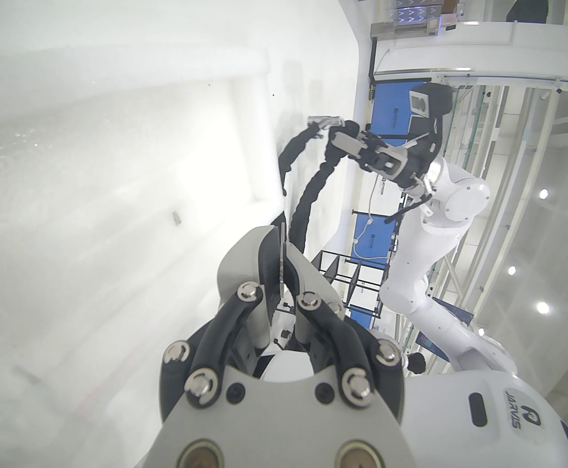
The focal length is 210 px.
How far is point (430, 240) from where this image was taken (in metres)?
0.39

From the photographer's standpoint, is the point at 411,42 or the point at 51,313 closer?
the point at 51,313

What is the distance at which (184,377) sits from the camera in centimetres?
6.7

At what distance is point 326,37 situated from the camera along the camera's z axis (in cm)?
39.5

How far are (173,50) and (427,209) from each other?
39.6 cm

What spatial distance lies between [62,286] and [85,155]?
7.5cm

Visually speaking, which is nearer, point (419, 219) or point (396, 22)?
point (419, 219)

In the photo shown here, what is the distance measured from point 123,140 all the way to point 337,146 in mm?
289

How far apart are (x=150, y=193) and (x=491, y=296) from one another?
5.87 metres

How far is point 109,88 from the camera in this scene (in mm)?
115

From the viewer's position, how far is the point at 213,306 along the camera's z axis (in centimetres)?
25.8

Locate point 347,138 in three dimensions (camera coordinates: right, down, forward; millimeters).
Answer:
(103, -161, 319)

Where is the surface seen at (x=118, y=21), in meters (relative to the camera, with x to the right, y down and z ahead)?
(-0.102, -0.139, 0.117)

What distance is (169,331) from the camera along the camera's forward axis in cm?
20.3

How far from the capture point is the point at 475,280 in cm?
411.4

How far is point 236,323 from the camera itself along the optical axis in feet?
0.27

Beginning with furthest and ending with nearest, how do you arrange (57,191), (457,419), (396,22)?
(396,22)
(457,419)
(57,191)

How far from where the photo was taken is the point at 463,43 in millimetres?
2626

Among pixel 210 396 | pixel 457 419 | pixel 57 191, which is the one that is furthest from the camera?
pixel 457 419

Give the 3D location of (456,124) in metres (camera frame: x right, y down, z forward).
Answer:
(3.473, -2.340, 3.929)

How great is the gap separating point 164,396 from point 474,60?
4.56m

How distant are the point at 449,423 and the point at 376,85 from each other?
4.56 m

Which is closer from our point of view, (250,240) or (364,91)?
(250,240)
